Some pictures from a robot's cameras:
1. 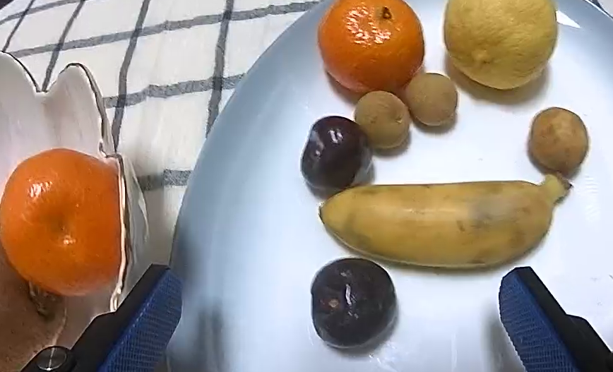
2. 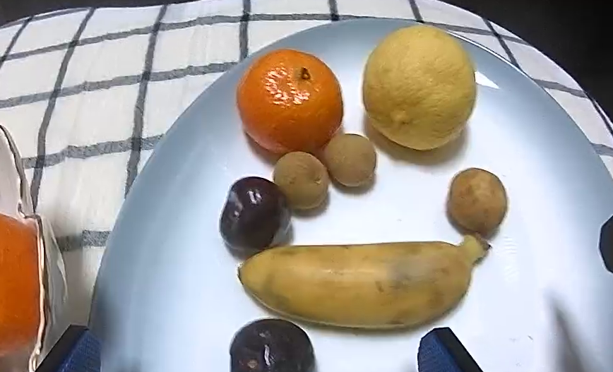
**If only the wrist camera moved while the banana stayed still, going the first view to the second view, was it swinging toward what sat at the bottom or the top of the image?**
the top

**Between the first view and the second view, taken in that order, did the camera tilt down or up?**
up

